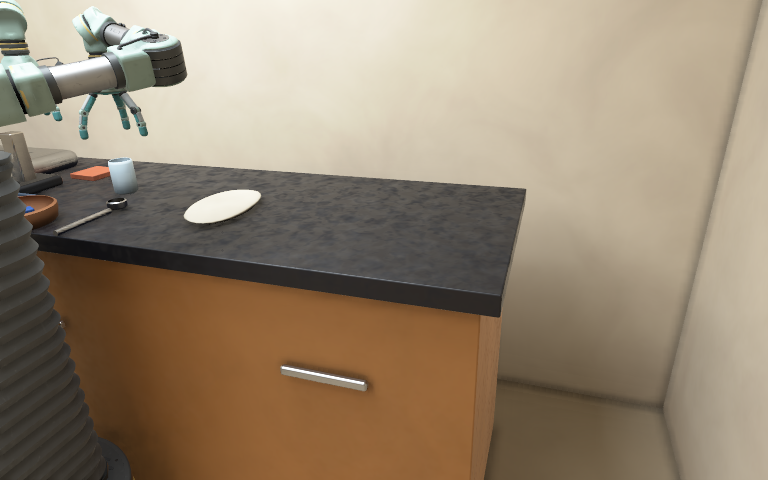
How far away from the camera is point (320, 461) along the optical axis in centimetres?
130.4

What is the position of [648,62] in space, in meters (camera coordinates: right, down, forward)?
(0.788, -0.529, 1.507)

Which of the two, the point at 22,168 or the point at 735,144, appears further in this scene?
the point at 22,168

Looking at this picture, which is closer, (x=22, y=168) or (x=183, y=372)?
(x=183, y=372)

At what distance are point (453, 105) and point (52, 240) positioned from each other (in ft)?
4.11

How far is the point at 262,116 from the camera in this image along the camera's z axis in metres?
1.98

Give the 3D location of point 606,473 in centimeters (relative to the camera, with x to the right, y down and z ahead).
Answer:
(72.5, 76.1, 165.0)

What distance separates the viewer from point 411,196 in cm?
147.5

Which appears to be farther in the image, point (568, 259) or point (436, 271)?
point (568, 259)

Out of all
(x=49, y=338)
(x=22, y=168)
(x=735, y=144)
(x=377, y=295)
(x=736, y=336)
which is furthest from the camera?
(x=22, y=168)

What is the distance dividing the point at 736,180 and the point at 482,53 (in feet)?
2.72

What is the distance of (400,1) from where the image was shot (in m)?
1.66

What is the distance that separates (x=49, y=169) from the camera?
178.2 cm

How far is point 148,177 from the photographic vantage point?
1730 mm

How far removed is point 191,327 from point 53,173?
99.6 cm

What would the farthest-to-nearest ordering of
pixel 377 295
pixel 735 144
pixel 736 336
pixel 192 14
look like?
pixel 192 14 → pixel 735 144 → pixel 736 336 → pixel 377 295

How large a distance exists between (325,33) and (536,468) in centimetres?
164.6

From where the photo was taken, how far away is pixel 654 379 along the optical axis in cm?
188.3

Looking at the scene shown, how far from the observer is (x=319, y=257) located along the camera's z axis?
110.0cm

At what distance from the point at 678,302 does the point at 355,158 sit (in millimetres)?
1254

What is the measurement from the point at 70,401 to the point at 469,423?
960 millimetres

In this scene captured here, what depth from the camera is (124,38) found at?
1.09 meters

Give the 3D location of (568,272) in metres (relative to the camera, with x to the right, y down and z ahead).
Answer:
(0.667, 0.118, 1.831)
